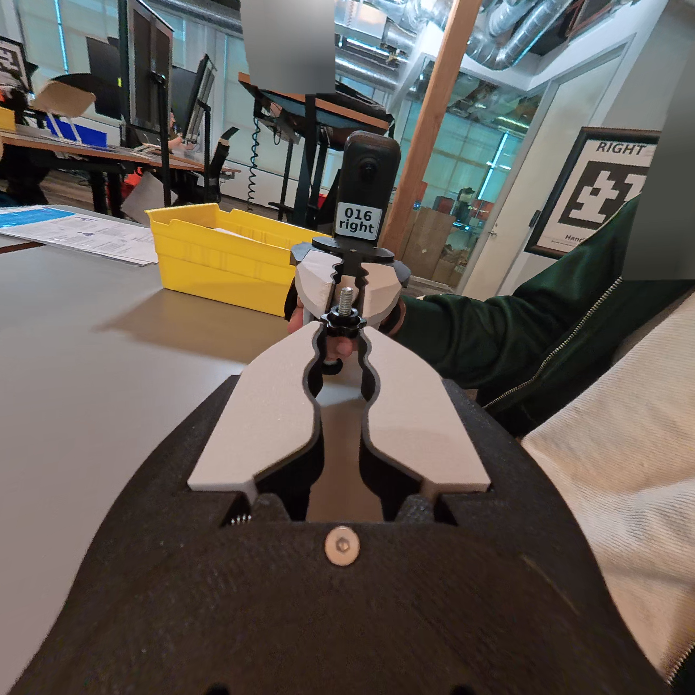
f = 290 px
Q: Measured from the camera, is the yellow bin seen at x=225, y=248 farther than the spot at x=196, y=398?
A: yep
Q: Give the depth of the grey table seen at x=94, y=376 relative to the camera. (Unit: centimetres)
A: 24.6
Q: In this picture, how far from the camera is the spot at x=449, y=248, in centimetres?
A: 456.0
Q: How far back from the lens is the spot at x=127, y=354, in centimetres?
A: 28.0
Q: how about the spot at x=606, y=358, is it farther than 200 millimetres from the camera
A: yep
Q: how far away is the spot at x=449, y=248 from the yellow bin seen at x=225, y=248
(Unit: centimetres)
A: 475.4
